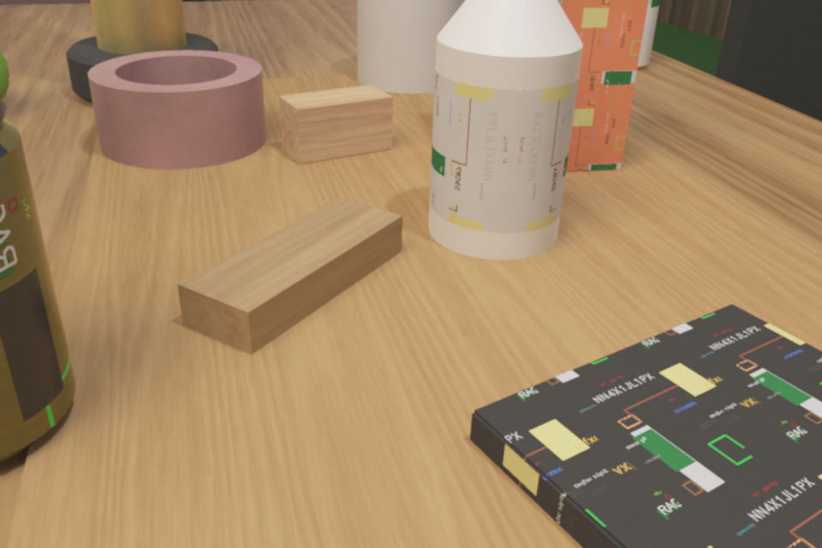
Prompt: Which is farther away in this picture, the block at x=288, y=274 or the spot at x=611, y=110?
Response: the spot at x=611, y=110

Prompt: If I'm looking through this camera, how far away is the spot at x=593, y=28? Roughly is fine.
Response: 45 centimeters

Prompt: Find which of the spot at x=761, y=139 and the spot at x=407, y=294 lies farther from the camera.
Response: the spot at x=761, y=139

